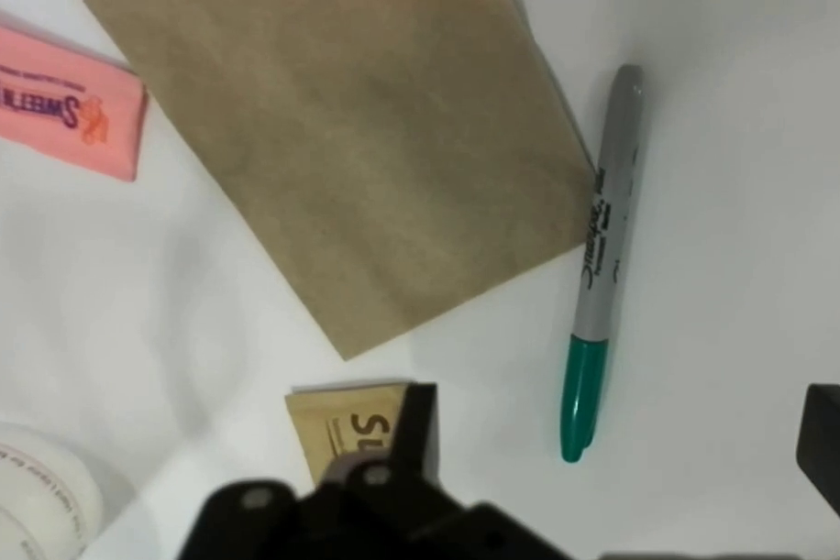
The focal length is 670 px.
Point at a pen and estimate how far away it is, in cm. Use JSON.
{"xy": [626, 97], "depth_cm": 20.0}
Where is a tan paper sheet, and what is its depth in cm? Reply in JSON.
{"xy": [365, 113], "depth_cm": 20.5}
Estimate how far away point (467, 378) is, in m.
0.243
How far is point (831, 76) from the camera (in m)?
0.202
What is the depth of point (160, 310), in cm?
23.4
